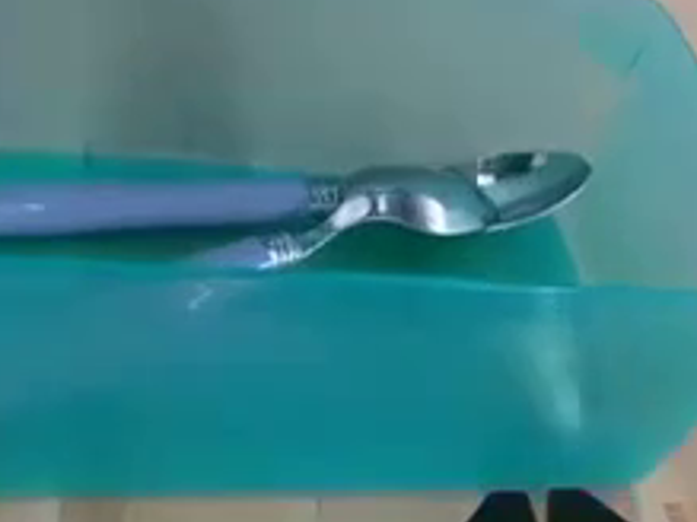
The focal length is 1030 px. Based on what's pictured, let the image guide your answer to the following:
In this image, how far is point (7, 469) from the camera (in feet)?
0.637

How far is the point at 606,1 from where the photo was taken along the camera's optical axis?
0.923ft

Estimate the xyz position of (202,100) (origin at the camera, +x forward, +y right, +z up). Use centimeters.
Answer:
(28.1, -3.8, 4.1)

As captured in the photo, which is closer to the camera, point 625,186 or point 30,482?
point 30,482

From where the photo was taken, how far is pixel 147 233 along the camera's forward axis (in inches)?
10.40

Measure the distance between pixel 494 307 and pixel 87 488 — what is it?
87 millimetres

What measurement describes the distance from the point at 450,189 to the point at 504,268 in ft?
0.085

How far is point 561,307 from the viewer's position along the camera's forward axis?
181 mm

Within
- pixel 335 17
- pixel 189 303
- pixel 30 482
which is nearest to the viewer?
pixel 189 303

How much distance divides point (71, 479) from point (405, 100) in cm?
14.2

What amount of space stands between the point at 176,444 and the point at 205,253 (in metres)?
0.066

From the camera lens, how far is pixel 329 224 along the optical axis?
0.861 ft

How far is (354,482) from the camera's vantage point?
21.5 centimetres

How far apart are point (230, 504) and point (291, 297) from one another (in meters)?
0.058

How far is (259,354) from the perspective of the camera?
0.596 feet

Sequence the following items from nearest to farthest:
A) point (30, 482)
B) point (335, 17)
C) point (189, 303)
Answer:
point (189, 303) < point (30, 482) < point (335, 17)

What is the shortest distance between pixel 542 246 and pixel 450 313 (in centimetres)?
11.9

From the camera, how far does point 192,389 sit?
186 mm

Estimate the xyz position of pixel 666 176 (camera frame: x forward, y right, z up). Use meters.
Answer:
(0.255, 0.080, 0.021)

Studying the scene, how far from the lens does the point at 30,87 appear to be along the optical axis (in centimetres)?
26.8

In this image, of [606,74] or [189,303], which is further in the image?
[606,74]

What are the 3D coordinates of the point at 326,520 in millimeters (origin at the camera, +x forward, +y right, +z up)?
(210, -4, -53)
